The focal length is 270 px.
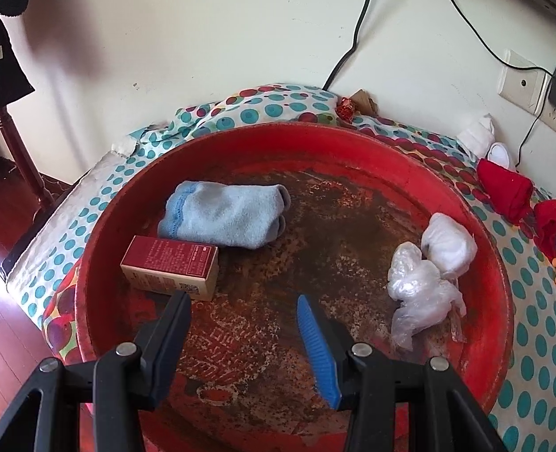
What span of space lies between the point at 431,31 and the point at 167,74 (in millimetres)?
536

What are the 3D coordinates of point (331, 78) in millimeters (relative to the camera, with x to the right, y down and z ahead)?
(100, -254, 419)

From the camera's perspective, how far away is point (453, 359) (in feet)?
0.520

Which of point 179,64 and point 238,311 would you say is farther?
point 179,64

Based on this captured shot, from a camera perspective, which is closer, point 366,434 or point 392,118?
point 366,434

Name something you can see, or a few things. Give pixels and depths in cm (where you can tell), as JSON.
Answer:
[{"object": "basin", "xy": [487, 255]}, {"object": "red box", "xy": [170, 268], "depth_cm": 16.5}, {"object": "plastic bag", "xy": [421, 290], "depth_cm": 16.0}, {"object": "blue sock", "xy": [226, 215], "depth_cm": 19.0}, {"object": "white sock", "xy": [450, 246], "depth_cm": 17.8}]

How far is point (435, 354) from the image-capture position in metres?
0.162

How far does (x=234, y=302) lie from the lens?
18.7 cm

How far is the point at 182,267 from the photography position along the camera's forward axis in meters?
0.167

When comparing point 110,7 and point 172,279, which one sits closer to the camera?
point 172,279

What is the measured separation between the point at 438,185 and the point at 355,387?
249 millimetres

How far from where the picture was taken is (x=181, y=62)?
47.5 cm

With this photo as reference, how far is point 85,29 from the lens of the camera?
17.40 inches

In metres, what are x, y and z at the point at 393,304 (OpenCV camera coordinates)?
(0.091, 0.060, 0.192)

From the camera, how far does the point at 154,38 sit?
0.442m

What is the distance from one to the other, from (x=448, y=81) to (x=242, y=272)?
1.435 ft

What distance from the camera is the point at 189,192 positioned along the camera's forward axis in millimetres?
216

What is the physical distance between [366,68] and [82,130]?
90.8cm
